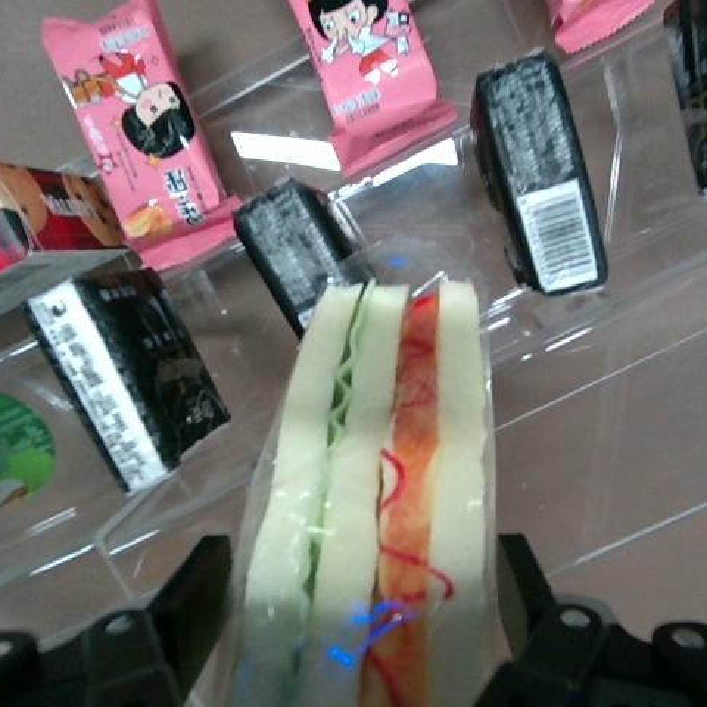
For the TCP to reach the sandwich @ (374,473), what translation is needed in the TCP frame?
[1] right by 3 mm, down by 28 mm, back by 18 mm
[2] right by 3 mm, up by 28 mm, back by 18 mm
2
